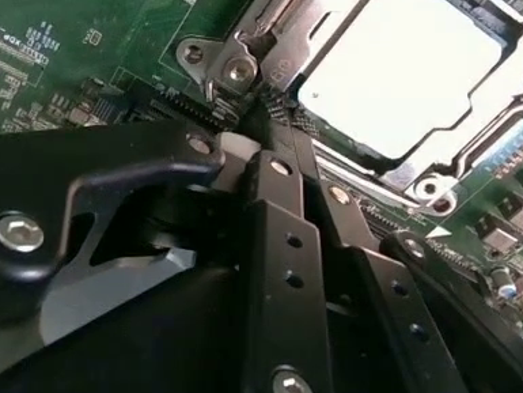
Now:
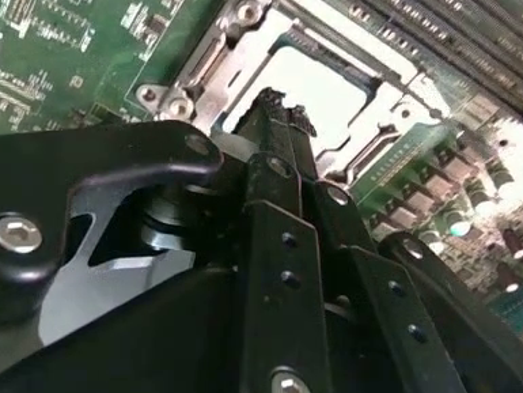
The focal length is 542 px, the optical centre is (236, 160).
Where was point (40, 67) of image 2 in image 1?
[42, 16]
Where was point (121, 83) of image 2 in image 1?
[156, 38]
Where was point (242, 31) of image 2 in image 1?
out of view
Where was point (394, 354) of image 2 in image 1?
on the gripper
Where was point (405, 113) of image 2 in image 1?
out of view
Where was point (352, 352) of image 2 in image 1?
on the gripper
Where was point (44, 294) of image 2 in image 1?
on the gripper
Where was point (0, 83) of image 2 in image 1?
out of view
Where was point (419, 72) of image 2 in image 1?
out of view
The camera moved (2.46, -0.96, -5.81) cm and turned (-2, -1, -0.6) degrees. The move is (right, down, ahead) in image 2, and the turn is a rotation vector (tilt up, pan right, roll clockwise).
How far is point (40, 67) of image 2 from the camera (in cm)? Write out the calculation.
Same point in image 1: (42, 16)
Lens distortion: small
With the camera's turn undone = (42, 16) rotated by (2, 1, 0.6) degrees = (52, -6)
Shift in y = -6 − 67 = -73 px
Pixels from centre = -6 − 160 = -166 px
Depth = (focal length × move down − pixels from centre × move ahead) ÷ shift = (542 × (-0.96) − (-166) × (-5.81)) ÷ (-73) = (-520.32 − 964.46) ÷ (-73) = -1484.78 ÷ (-73) = 20.3 cm
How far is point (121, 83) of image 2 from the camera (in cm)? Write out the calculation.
Same point in image 1: (156, 38)
Lens distortion: small
With the camera's turn undone = (156, 38) rotated by (2, 1, 0.6) degrees = (166, 17)
Shift in y = 17 − 83 = -66 px
Pixels from centre = 17 − 160 = -143 px
Depth = (focal length × move down − pixels from centre × move ahead) ÷ shift = (542 × (-0.96) − (-143) × (-5.81)) ÷ (-66) = (-520.32 − 830.83) ÷ (-66) = -1351.15 ÷ (-66) = 20.5 cm
